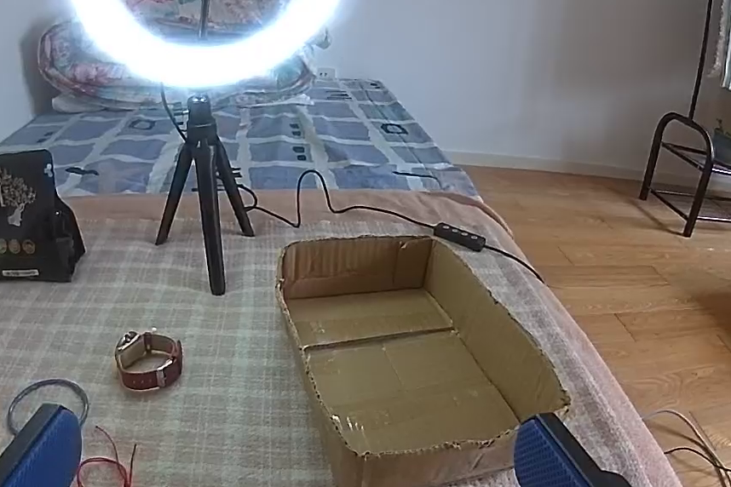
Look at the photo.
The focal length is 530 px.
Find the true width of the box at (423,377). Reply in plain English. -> 18.3 centimetres or so.
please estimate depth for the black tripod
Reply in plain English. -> 54.2 centimetres.
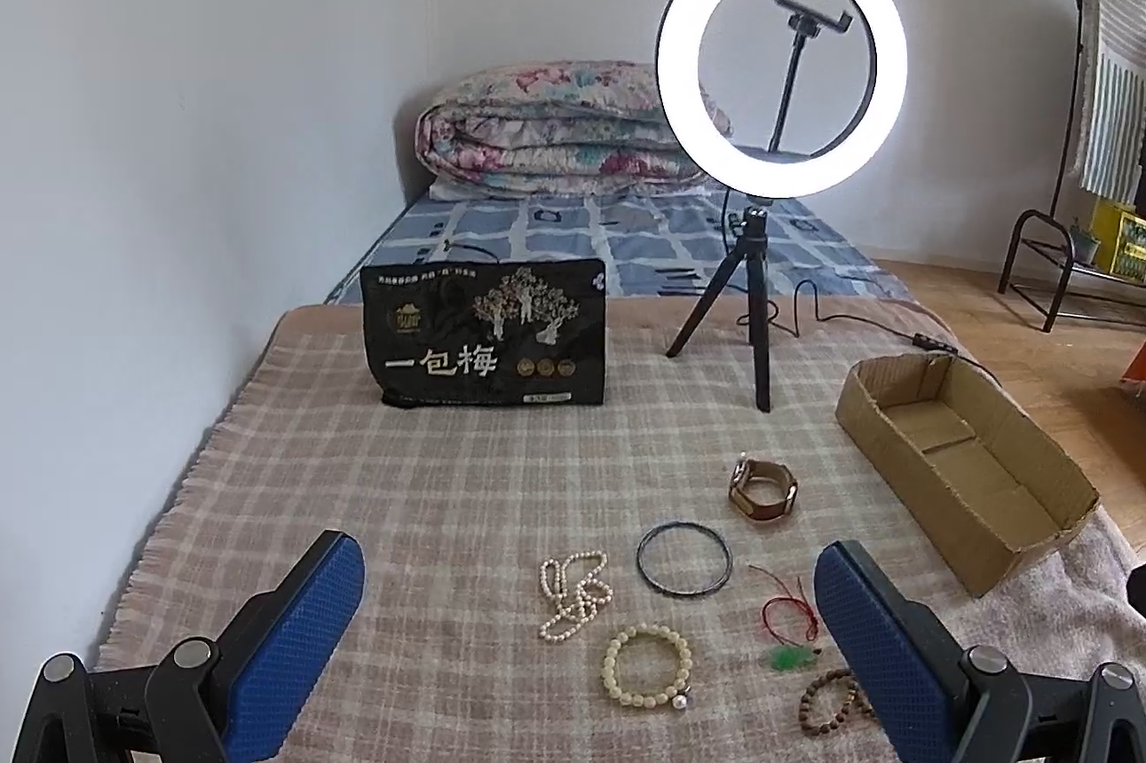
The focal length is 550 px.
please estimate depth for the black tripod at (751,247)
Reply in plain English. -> 52.4 centimetres.
